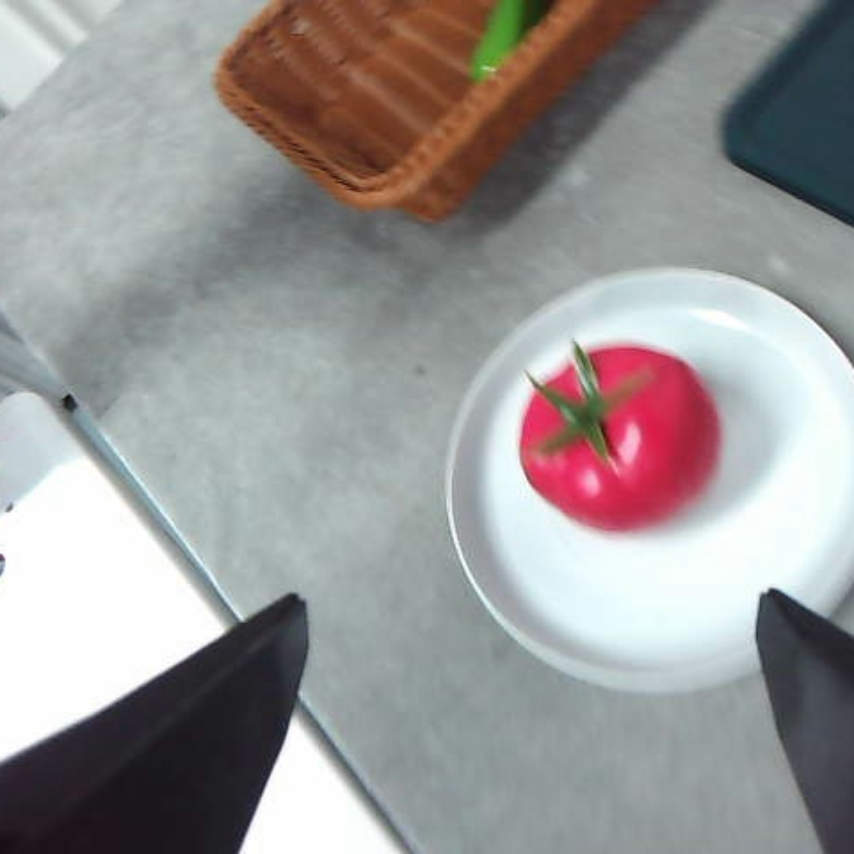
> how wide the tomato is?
78 millimetres
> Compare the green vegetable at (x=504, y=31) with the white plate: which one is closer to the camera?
the white plate
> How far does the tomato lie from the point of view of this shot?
296 millimetres
